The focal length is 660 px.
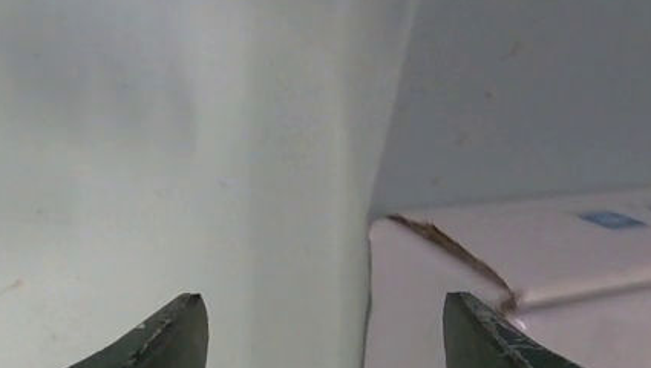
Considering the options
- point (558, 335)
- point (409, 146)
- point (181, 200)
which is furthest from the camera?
point (409, 146)

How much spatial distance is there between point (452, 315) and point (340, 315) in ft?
0.251

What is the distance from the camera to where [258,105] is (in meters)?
0.176

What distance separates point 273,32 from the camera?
17.3cm

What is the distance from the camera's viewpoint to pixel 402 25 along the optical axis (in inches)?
7.33

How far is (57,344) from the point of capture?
0.172 meters

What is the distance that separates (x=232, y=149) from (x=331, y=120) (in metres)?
0.029

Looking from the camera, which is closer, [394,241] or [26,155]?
[26,155]

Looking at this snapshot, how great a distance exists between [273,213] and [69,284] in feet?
0.186

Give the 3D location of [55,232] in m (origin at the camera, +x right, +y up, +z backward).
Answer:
(-0.067, -0.012, -0.164)

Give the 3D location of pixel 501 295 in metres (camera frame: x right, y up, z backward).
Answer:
(0.040, -0.025, -0.147)

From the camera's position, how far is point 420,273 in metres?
0.179

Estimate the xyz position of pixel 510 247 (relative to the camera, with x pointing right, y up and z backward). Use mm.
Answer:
(48, -17, -170)

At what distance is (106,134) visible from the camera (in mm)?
163

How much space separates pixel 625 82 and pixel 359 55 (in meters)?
0.100

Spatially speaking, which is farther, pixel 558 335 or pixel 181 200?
pixel 181 200

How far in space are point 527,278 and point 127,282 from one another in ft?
0.336

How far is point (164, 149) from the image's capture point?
170 millimetres

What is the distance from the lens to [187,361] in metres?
0.124

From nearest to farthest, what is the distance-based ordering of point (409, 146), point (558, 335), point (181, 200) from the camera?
point (558, 335) < point (181, 200) < point (409, 146)

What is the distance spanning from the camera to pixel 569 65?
21.2 cm

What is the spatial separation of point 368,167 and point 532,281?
6.3cm

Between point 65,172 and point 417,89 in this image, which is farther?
point 417,89
